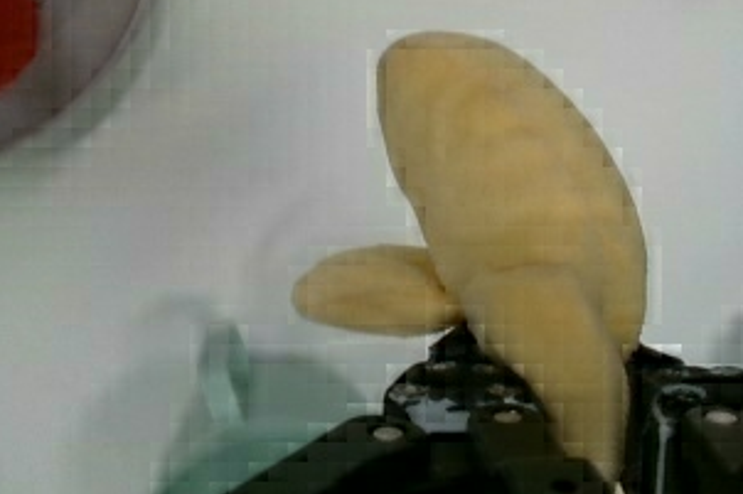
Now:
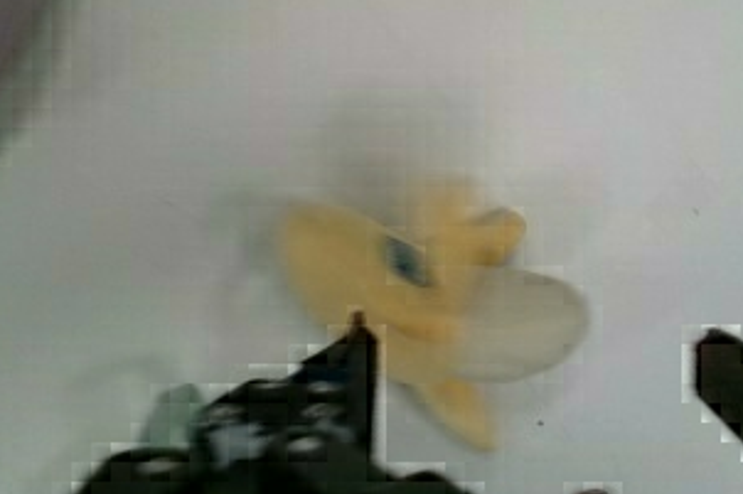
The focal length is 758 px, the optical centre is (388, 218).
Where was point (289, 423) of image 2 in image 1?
on the gripper
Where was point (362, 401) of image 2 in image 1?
on the gripper
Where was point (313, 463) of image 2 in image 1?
on the gripper
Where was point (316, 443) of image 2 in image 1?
on the gripper
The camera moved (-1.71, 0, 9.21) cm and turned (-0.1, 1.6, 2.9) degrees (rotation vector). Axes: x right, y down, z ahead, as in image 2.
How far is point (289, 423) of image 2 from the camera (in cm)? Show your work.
Match in image 1: it moves with the camera, so can't triangulate
Depth by eye ~ 11.4 cm
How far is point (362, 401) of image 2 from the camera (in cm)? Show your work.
Match in image 1: it moves with the camera, so can't triangulate
Depth by eye ~ 12.7 cm
